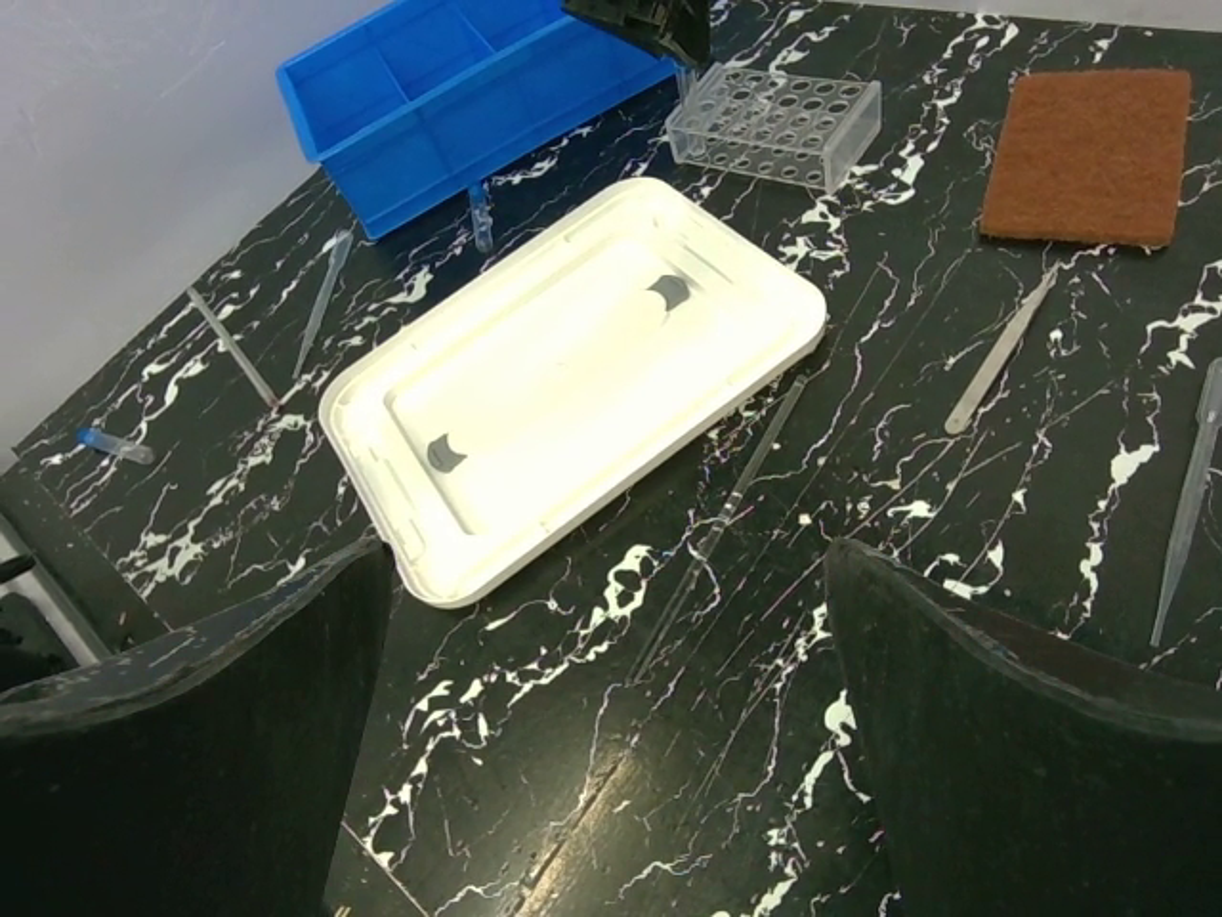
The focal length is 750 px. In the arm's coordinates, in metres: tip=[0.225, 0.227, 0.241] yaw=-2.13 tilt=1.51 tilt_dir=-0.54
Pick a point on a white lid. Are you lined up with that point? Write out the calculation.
White lid: at (516, 409)
Where the gripper would land if lowered vertically: (769, 806)
Error right in the picture ≈ -0.130 m
Error up in the picture ≈ 0.242 m
Picture right, in the arm's axes = (cos(yaw), sin(yaw)) = (cos(-2.13), sin(-2.13)) = (-0.531, -0.848)
Picture up, in the arm's axes = (-sin(yaw), cos(yaw)) = (0.848, -0.531)
Move = error right · picture right + error up · picture up = -0.130 · (-0.531, -0.848) + 0.242 · (0.848, -0.531) = (0.274, -0.018) m
New position = tip + move = (0.225, 0.227) + (0.274, -0.018) = (0.499, 0.209) m
Length of the move = √(0.274² + (-0.018)²) = 0.275 m
Lined up (within 0.02 m)? 0.275 ≥ 0.02, so no
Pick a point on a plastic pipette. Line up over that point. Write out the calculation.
Plastic pipette: at (1180, 533)
Where the gripper would land if lowered vertically: (769, 806)
Error right in the picture ≈ 0.197 m
Error up in the picture ≈ 0.101 m
Picture right, in the arm's axes = (cos(yaw), sin(yaw)) = (cos(-2.13), sin(-2.13)) = (-0.531, -0.848)
Picture up, in the arm's axes = (-sin(yaw), cos(yaw)) = (0.848, -0.531)
Move = error right · picture right + error up · picture up = 0.197 · (-0.531, -0.848) + 0.101 · (0.848, -0.531) = (-0.019, -0.221) m
New position = tip + move = (0.225, 0.227) + (-0.019, -0.221) = (0.206, 0.006) m
Length of the move = √((-0.019)² + (-0.221)²) = 0.222 m
Lined up before moving (within 0.02 m)? 0.222 ≥ 0.02, so no
